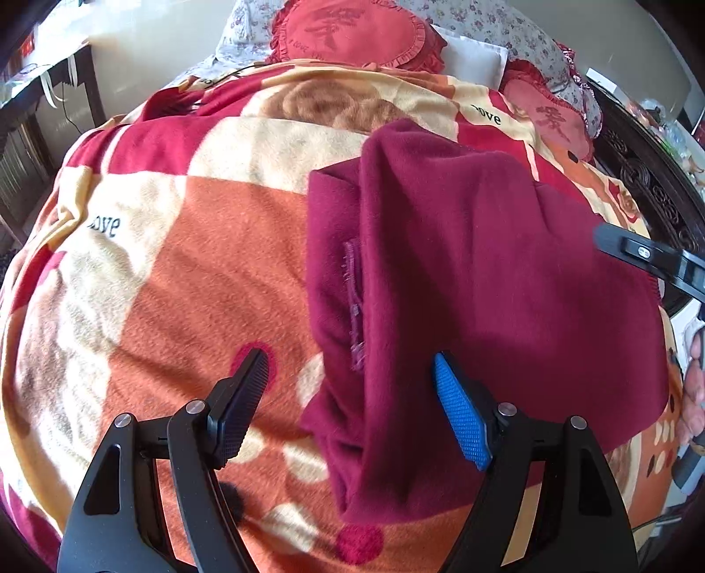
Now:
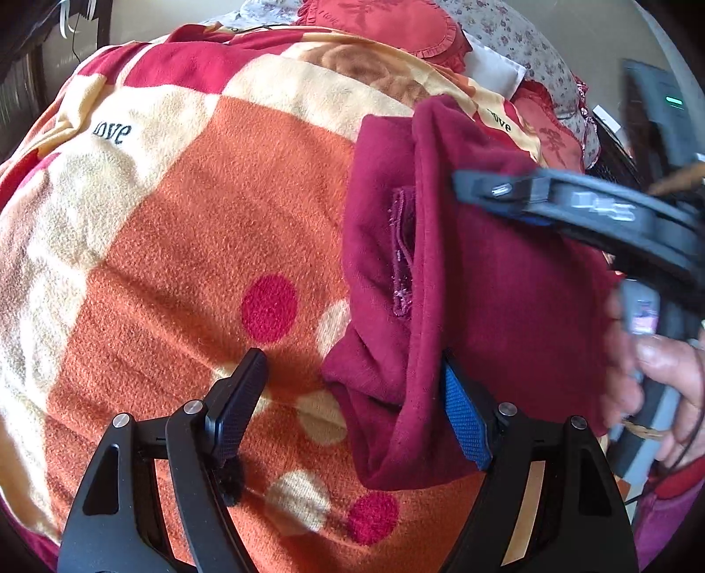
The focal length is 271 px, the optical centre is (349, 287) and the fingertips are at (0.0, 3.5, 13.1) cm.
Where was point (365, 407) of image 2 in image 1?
[339, 452]
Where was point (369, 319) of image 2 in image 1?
[334, 375]
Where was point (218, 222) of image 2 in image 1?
[201, 302]
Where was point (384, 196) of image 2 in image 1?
[339, 252]
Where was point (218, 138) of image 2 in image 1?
[192, 219]
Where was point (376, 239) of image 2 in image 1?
[336, 298]
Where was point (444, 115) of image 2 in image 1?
[395, 142]
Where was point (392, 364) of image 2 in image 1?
[356, 415]
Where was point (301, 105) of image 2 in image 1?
[257, 171]
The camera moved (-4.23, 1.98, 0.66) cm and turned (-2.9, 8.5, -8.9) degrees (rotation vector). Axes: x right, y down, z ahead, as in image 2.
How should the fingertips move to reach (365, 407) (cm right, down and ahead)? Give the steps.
Same point in image 1: (339, 452)
Lens distortion: too large to triangulate
Estimated depth ≈ 11.1 cm
Right of the camera ≈ 0.7 cm
Down from the camera ≈ 5.3 cm
From the fingertips = (right, down, depth) − fingertips = (0.7, 5.3, 11.1) − (0.0, 3.5, 13.1) = (0.7, 1.8, -2.0) cm
Between the fingers? maybe
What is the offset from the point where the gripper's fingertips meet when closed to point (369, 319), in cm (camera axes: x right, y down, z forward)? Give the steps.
Same point in image 1: (334, 375)
Lens distortion: small
With the camera's turn undone = (334, 375) rotated by (2.9, -8.5, 8.9) degrees = (281, 355)
Shift in x = 281 − 369 = -88 px
Pixels from centre = 281 − 349 = -68 px
Depth = (focal length × move right − pixels from centre × move ahead) ÷ shift = (271 × (-4.23) − (-68) × 0.66) ÷ (-88) = (-1146.33 − (-44.88)) ÷ (-88) = -1101.45 ÷ (-88) = 12.5 cm
Right of the camera = (x − centre x) × depth ÷ focal length = (369 − 349) × 12.5 ÷ 271 = 0.9 cm
Down from the camera = (y − centre y) × depth ÷ focal length = (319 − 287) × 12.5 ÷ 271 = 1.5 cm
From the fingertips = (right, down, depth) − fingertips = (0.9, 1.5, 12.5) − (0.0, 3.5, 13.1) = (0.9, -2.0, -0.6) cm
Between the fingers? no
